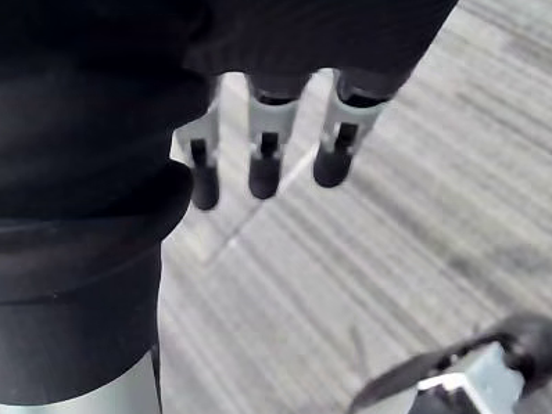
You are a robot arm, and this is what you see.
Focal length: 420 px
the surface at <309, 4> depth - 0.07 meters
the surface at <169, 319> camera distance - 0.54 meters
nearer of the surface at <233, 60> and the surface at <333, 205> - The surface at <233, 60>
sensor-to-surface at <237, 245> distance - 0.52 meters
3D distance between the surface at <333, 205> and the surface at <233, 60> - 0.41 meters
